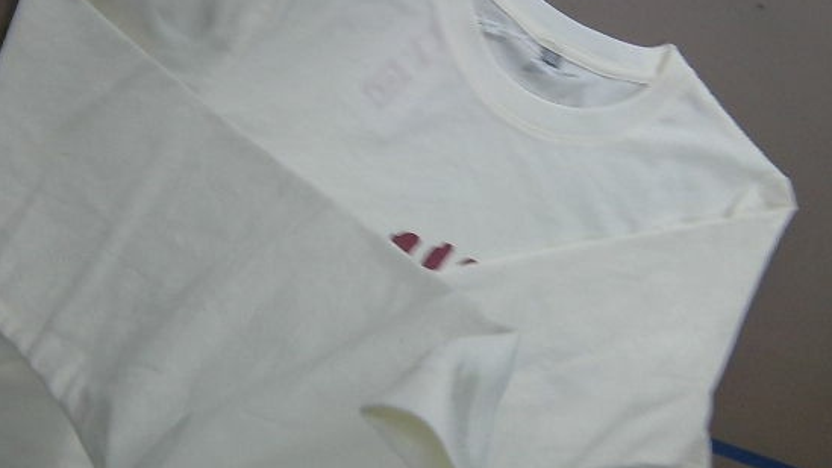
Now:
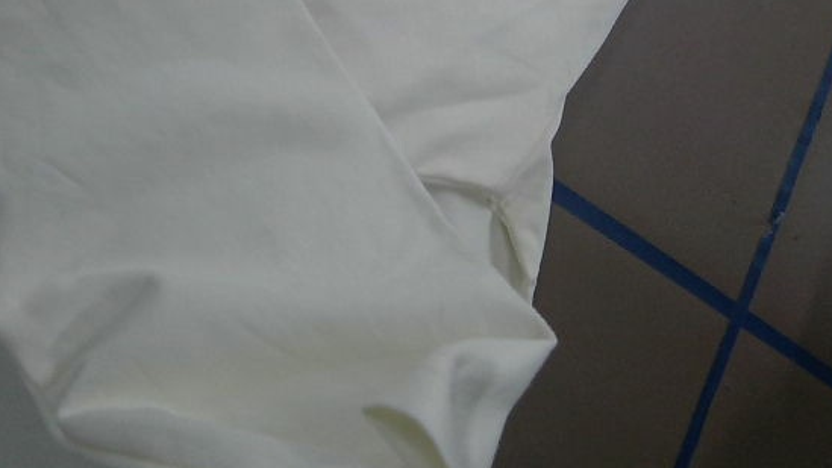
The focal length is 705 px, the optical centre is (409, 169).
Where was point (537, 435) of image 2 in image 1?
out of view
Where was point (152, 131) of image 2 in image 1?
hidden
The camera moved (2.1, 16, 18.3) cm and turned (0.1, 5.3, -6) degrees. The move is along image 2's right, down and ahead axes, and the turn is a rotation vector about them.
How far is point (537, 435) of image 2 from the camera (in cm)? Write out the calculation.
Match in image 1: out of view, so can't triangulate
Estimated depth ≈ 32.7 cm
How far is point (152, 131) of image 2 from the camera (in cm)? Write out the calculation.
Match in image 1: hidden, so can't triangulate
Estimated depth ≈ 23.6 cm
